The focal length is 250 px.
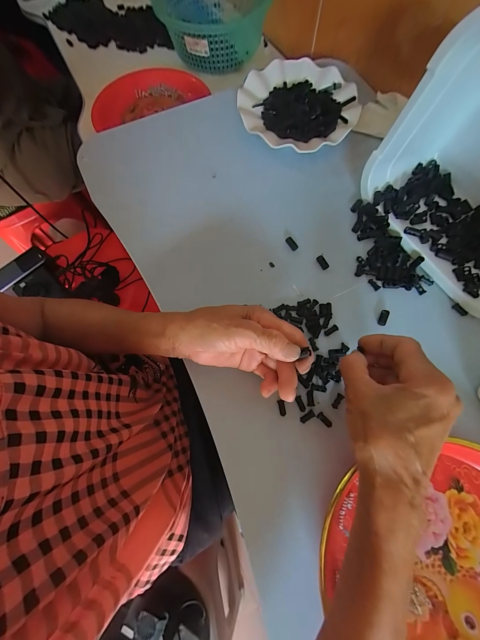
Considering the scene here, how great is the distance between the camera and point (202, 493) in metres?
0.368

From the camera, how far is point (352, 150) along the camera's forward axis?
1.195ft

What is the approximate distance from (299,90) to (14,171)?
0.675 meters

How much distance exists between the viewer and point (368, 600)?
141 mm

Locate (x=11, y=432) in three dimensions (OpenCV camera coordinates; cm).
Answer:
(-14.8, 7.3, 16.1)

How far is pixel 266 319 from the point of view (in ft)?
0.761

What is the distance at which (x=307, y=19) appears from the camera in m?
0.480

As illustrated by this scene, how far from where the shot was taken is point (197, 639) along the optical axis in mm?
484

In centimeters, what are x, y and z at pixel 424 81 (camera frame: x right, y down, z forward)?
(17.4, -22.6, 23.6)

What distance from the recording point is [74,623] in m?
0.167

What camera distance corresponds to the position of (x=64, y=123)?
64.6 cm

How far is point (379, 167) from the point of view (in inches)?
12.32

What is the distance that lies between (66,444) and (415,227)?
437mm

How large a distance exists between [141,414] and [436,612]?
328 millimetres

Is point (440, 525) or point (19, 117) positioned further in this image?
point (19, 117)

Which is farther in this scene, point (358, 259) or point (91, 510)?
point (358, 259)

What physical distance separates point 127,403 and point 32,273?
461 mm

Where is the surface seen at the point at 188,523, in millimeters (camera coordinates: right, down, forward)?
(-72, 284, 348)

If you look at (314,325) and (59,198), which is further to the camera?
(59,198)

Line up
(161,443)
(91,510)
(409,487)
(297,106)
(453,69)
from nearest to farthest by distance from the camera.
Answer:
(409,487) → (91,510) → (453,69) → (161,443) → (297,106)

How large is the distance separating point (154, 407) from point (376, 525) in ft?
0.863

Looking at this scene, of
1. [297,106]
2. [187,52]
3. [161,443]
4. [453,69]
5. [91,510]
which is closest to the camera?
[91,510]

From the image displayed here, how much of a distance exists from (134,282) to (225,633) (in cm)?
84.1
